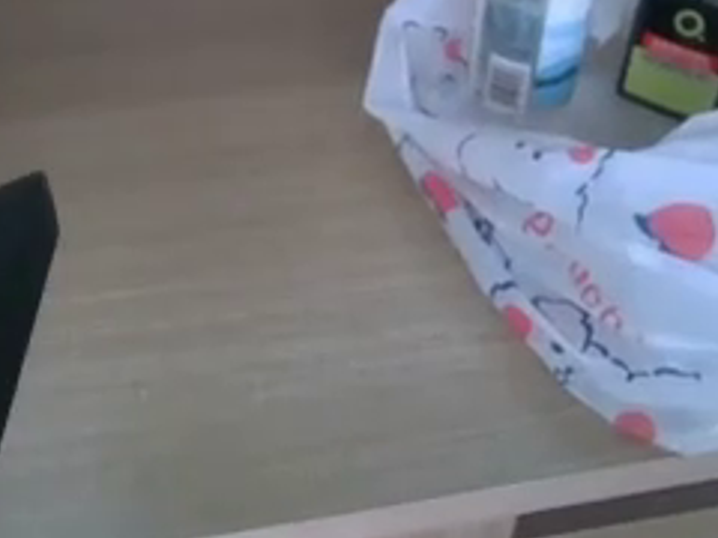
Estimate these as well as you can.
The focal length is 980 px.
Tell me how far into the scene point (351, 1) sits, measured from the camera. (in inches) It's about 23.1 inches away.
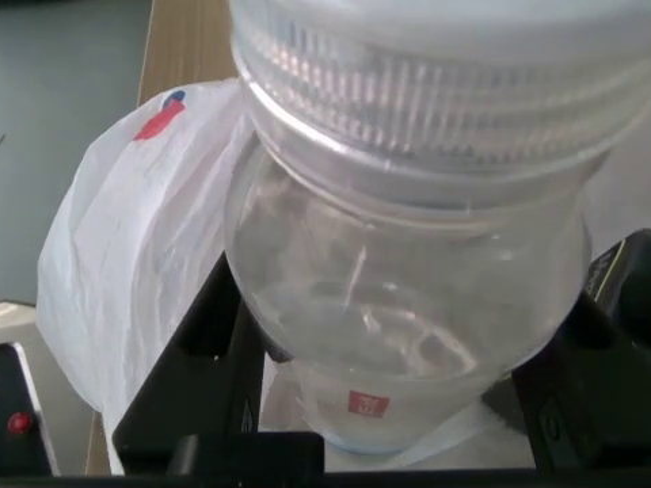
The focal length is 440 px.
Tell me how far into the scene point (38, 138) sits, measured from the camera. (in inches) It's about 42.1 inches away.
